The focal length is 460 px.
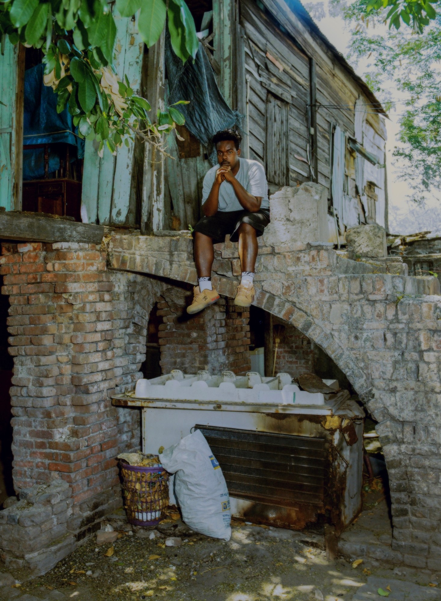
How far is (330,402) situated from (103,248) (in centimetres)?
259

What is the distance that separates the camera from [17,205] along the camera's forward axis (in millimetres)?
4148

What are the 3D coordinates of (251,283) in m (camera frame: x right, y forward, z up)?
(0.27, 3.99, 0.15)

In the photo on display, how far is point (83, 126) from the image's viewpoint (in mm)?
2998

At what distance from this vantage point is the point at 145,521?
14.1 feet

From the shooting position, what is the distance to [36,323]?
14.1 feet

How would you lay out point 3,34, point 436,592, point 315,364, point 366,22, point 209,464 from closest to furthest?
point 3,34, point 436,592, point 209,464, point 366,22, point 315,364

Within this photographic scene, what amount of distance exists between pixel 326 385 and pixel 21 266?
310 centimetres

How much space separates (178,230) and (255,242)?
72.4 inches

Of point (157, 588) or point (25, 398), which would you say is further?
point (25, 398)

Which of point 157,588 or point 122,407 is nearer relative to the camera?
point 157,588

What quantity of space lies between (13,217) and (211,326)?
350cm

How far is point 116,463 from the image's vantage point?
4.69 m

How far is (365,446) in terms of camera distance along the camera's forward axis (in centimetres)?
664

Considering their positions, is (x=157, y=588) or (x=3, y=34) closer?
(x=3, y=34)

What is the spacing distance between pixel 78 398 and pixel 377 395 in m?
2.67

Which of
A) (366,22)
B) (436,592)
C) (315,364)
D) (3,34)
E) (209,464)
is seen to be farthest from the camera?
(315,364)

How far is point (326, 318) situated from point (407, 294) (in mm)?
686

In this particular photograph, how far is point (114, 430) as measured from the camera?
4645mm

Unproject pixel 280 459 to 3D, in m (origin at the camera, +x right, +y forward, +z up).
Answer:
(0.53, 4.11, -1.42)

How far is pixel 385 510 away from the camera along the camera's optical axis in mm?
4457

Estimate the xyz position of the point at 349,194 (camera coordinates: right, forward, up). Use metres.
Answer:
(2.99, 10.72, 2.46)

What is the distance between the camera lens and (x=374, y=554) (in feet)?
12.4
